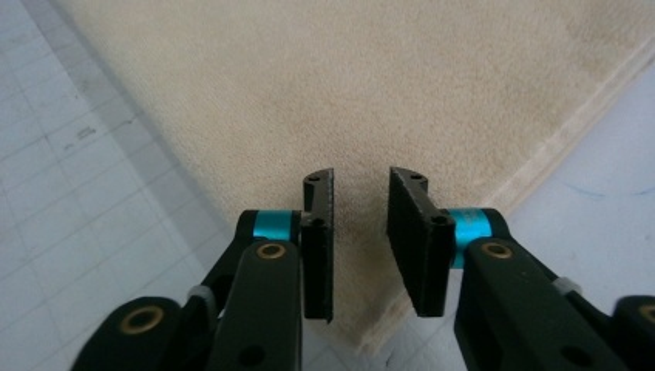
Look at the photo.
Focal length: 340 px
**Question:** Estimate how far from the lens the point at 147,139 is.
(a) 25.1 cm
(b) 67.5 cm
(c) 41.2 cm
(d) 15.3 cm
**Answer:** d

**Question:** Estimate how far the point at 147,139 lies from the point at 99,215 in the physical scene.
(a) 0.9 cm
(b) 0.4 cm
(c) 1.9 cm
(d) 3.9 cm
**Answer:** d

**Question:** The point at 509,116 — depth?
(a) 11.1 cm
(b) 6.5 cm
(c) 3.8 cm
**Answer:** a

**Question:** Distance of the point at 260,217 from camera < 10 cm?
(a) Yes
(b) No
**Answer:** a

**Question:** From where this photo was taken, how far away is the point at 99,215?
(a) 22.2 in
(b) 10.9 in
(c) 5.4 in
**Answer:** c

